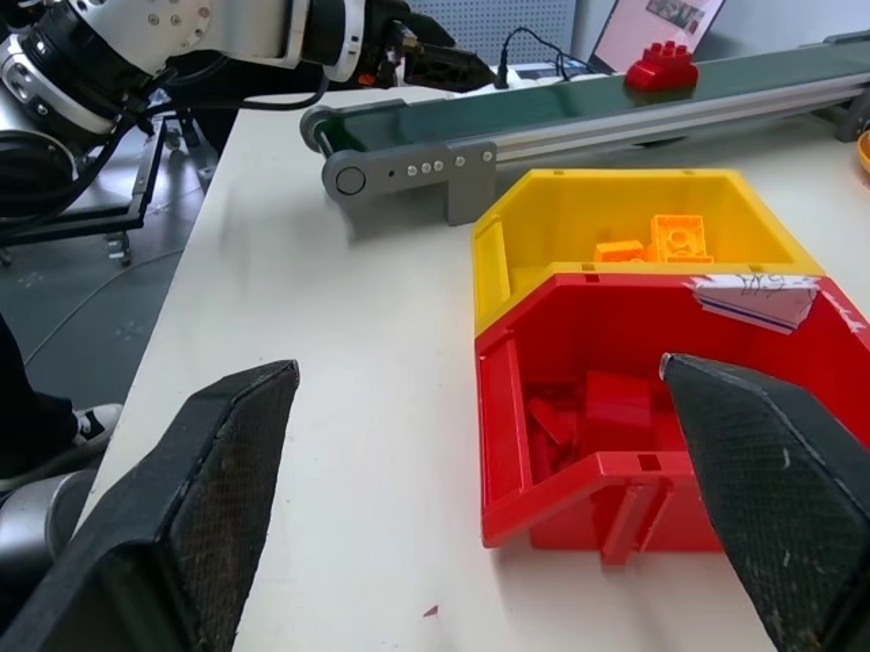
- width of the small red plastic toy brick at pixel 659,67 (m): 0.06
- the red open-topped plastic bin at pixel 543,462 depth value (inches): 10
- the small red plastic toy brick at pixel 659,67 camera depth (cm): 51
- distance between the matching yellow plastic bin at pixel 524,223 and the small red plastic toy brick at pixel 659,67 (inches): 11
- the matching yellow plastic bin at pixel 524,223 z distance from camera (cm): 37
